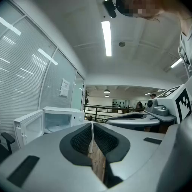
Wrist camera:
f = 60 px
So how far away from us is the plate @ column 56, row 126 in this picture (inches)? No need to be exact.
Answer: It's 21in away.
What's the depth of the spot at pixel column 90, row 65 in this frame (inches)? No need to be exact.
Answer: It's about 118in away.
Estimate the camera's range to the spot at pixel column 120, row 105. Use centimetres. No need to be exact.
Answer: Maybe 437cm.
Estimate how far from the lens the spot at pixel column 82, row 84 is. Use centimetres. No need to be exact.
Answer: It's about 266cm away.
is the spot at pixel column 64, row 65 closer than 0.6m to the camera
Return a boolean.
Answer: false
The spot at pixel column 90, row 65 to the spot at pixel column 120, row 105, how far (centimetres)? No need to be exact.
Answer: roughly 366cm
